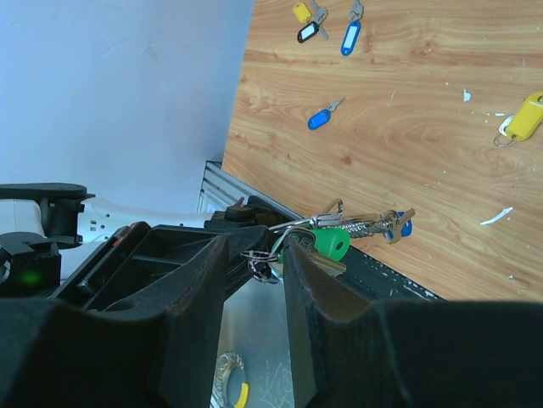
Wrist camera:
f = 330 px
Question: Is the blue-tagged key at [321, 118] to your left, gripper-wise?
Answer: No.

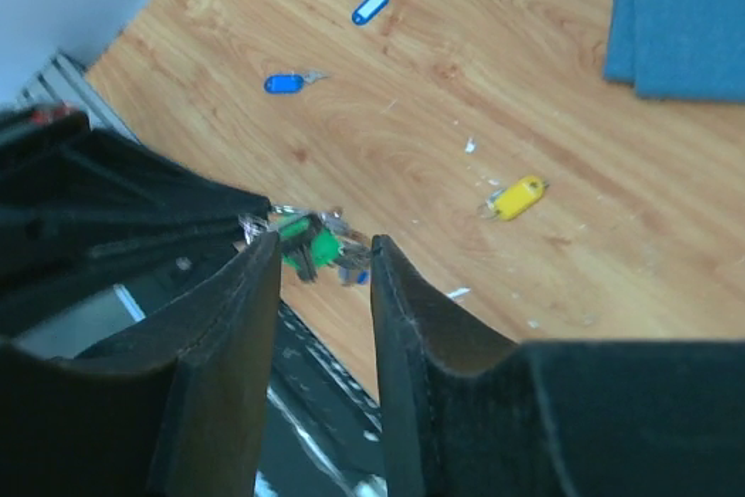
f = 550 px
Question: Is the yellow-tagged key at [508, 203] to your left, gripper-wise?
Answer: No.

